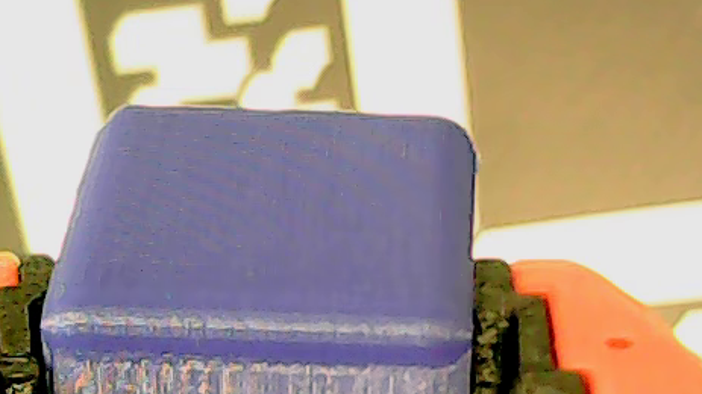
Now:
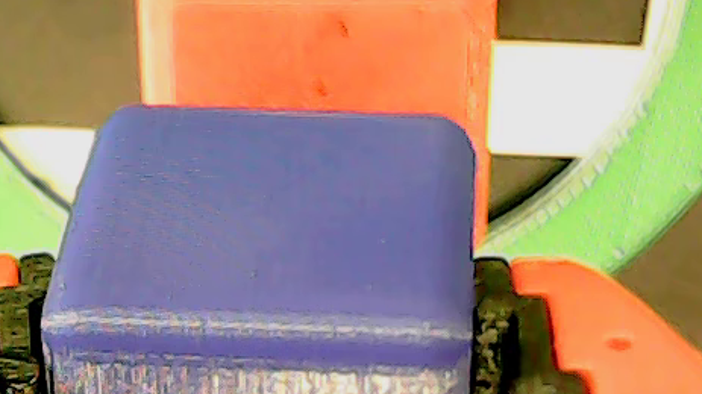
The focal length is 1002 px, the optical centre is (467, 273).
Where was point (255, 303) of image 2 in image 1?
moved
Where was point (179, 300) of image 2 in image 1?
moved
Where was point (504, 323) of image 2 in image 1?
moved
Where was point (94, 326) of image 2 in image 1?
moved
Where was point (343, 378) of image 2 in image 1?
moved
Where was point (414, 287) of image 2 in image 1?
moved
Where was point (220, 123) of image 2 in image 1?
moved
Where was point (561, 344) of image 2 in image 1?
moved
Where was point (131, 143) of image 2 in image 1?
moved
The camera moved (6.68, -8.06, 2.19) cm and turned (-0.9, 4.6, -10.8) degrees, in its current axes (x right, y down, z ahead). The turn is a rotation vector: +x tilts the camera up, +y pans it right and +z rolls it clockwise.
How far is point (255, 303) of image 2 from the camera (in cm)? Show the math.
In image 1: it moved, so can't triangulate
Estimated depth ≈ 10.7 cm
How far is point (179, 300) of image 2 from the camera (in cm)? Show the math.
In image 1: it moved, so can't triangulate
Estimated depth ≈ 10.7 cm
